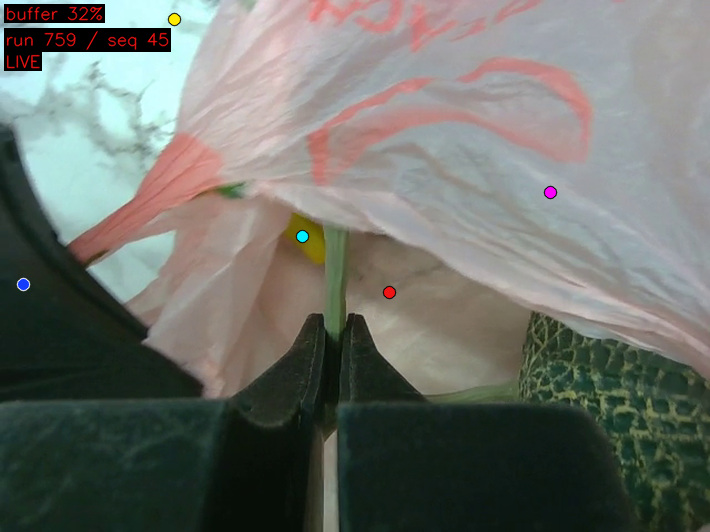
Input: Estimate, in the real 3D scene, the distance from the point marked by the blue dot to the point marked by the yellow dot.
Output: roughly 24.2 centimetres
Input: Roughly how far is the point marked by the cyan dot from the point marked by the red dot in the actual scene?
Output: That's roughly 5.4 centimetres.
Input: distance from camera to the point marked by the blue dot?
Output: It's 13.1 centimetres away.
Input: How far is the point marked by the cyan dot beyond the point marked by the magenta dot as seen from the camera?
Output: It's 10.2 centimetres farther away.
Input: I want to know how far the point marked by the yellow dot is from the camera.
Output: Depth: 29.5 centimetres.
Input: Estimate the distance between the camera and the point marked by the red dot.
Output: It's roughly 22.3 centimetres from the lens.
